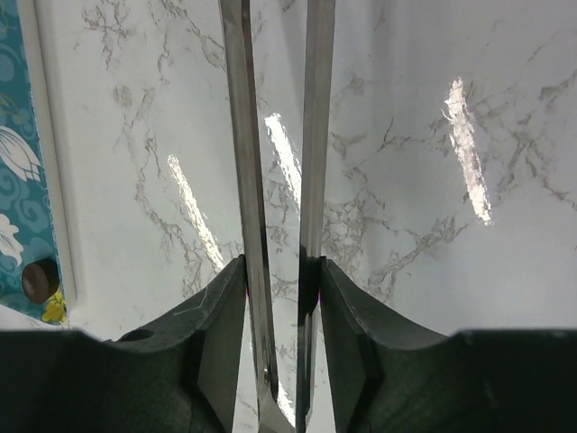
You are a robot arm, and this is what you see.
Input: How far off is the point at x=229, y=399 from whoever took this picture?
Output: around 4.0 in
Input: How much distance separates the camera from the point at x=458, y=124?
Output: around 6.1 in
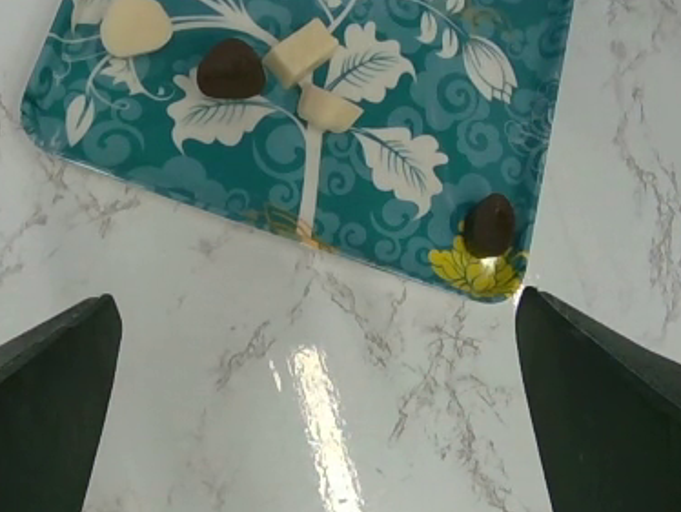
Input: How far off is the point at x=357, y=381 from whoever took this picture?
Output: around 14.2 in
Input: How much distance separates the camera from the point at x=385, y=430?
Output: around 14.2 in
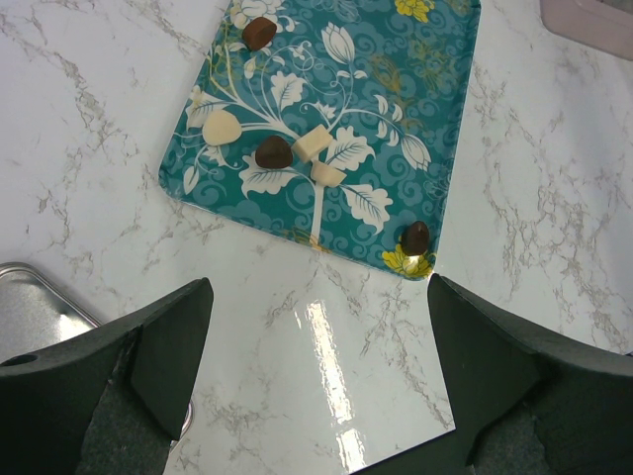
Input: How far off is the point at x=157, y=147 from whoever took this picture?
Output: around 13.2 in
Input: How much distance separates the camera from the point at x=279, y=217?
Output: around 13.9 in
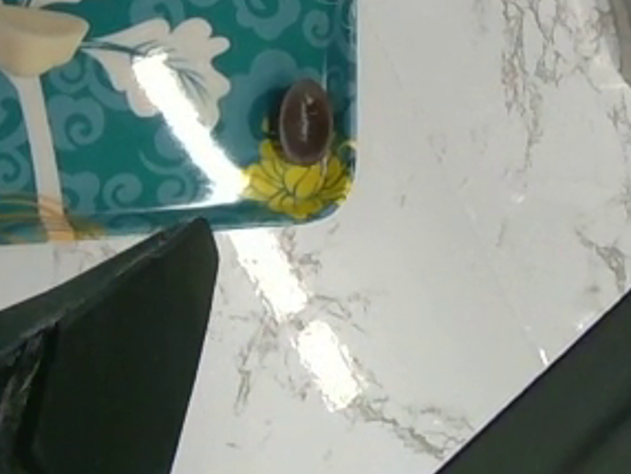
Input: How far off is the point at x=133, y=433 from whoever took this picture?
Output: around 4.8 in
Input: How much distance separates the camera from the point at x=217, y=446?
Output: around 15.1 in
